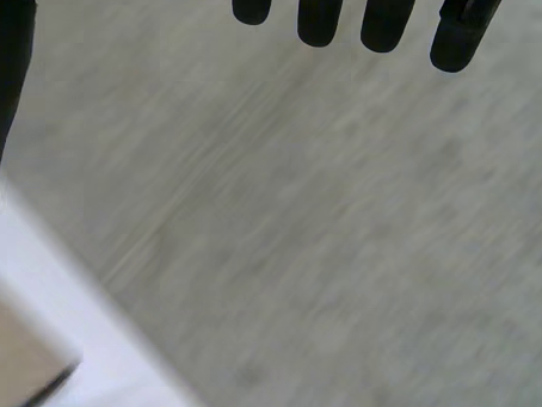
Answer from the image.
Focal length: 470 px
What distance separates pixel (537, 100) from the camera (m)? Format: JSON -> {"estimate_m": 0.491}
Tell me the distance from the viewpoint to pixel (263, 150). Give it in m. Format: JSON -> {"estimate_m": 0.550}
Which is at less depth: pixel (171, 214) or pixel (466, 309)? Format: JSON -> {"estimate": "pixel (466, 309)"}
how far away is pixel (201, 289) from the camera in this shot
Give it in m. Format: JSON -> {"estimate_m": 0.547}
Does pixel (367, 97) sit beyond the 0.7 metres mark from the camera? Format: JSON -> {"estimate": false}
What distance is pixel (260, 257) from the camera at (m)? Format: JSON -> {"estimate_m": 0.534}
